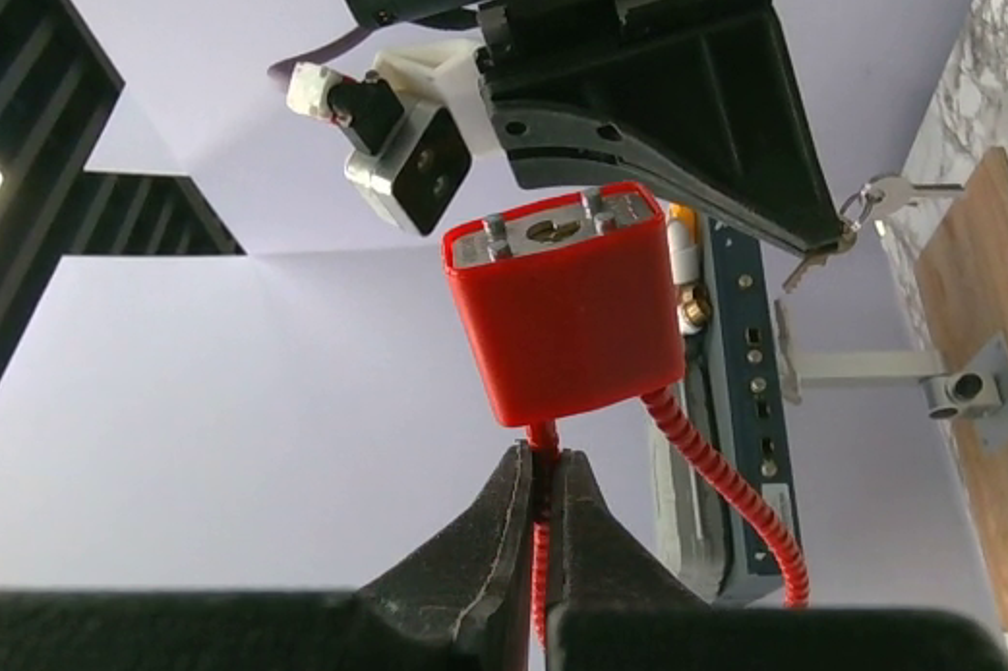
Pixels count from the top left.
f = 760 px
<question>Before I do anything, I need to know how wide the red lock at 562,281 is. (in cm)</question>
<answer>Maybe 3.2 centimeters.</answer>
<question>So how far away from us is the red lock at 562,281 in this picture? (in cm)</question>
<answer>Roughly 11.2 centimeters from the viewpoint.</answer>
